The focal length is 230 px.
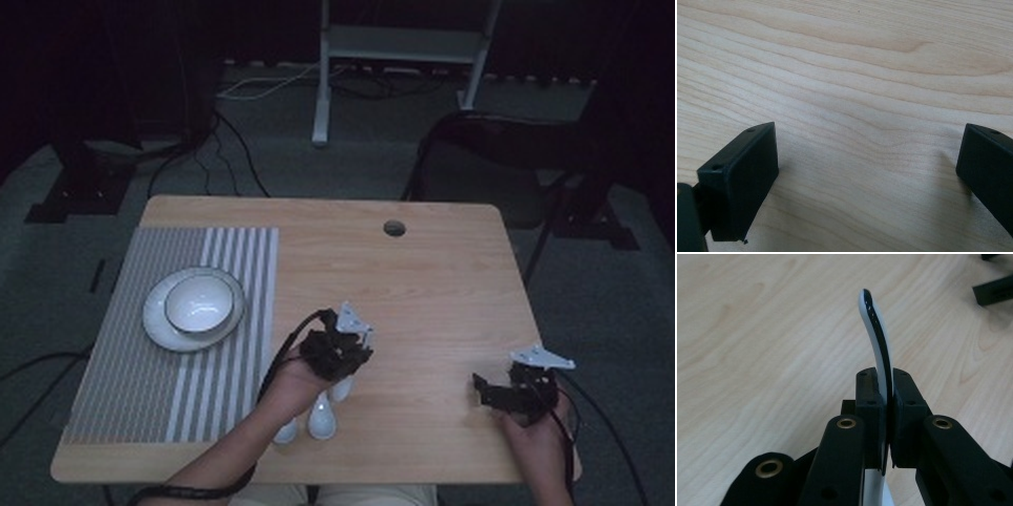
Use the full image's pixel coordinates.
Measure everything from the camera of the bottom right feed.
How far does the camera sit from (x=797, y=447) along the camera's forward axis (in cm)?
17.2

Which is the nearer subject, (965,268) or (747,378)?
(747,378)

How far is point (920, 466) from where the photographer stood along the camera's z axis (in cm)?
7.8

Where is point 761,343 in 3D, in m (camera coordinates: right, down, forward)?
(-0.075, -0.033, 0.212)

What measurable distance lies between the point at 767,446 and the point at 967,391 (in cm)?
17.1

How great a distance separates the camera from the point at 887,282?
252 mm

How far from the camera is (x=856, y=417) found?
77 millimetres

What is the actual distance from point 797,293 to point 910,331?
12.3 cm

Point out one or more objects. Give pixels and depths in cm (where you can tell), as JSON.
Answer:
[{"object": "wooden table", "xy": [731, 348], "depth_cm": 20.9}, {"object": "white spoon", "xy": [876, 343]}]

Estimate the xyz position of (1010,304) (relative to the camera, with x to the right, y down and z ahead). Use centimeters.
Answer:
(18.6, -8.4, 24.2)

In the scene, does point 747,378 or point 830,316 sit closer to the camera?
point 747,378

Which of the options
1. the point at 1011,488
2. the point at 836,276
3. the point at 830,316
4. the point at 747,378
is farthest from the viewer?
the point at 836,276

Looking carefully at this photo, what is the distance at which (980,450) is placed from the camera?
6.0cm

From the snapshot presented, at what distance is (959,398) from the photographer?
0.19m

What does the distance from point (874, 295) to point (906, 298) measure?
0.113ft

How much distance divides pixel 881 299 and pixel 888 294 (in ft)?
0.04

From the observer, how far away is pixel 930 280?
0.841 ft

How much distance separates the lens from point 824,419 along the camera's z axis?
0.18 m
